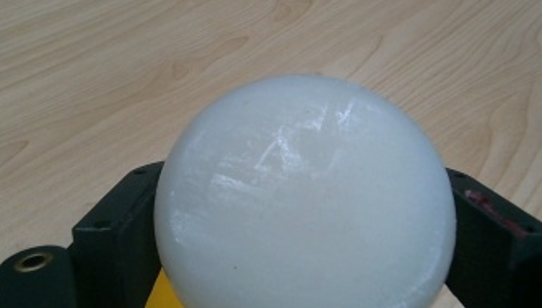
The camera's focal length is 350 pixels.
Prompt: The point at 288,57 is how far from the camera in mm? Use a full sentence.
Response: Along the camera's viewing axis, the point at 288,57 is 257 mm out.

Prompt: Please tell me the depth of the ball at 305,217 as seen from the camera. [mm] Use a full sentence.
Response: The camera depth at the ball at 305,217 is 63 mm.

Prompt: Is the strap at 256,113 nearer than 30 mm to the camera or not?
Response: I can't spot any strap.

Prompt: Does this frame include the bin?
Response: no

